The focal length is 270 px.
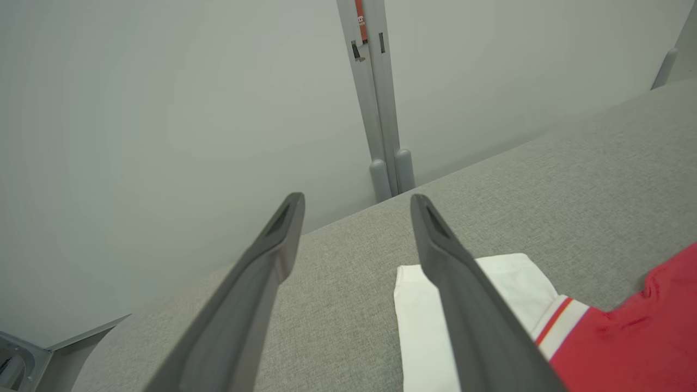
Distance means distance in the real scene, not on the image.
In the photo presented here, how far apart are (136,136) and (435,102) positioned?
0.591m

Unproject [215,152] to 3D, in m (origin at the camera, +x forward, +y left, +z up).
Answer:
(0.513, 0.259, 0.067)

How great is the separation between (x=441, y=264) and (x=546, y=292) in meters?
0.216

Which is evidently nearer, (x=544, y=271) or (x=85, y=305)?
(x=544, y=271)

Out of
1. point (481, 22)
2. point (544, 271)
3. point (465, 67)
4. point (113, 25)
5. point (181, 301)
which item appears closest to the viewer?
point (544, 271)

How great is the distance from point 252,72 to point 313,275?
1.177ft

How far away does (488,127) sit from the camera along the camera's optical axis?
668mm

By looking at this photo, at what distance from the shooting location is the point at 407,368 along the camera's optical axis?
20.1 cm

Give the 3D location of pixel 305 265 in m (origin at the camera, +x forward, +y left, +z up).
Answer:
(0.307, 0.050, -0.092)

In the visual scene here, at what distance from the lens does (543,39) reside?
0.569 metres

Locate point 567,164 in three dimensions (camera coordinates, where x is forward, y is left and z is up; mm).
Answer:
(343, -290, 29)

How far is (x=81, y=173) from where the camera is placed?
463 mm

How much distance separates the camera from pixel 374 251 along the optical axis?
29.7 centimetres

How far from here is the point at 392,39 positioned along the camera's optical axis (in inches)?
19.15

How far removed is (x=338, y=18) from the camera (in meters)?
0.443

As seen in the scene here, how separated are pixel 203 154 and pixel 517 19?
0.684 metres

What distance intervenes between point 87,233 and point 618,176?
2.961ft

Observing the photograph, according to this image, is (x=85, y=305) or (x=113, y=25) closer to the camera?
(x=113, y=25)

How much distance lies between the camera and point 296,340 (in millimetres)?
239

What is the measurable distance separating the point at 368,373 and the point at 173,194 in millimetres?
518

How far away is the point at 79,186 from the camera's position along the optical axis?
47.4 centimetres

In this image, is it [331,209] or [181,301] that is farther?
[331,209]

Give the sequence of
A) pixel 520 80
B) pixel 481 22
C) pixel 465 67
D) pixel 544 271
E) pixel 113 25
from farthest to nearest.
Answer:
1. pixel 520 80
2. pixel 465 67
3. pixel 481 22
4. pixel 113 25
5. pixel 544 271
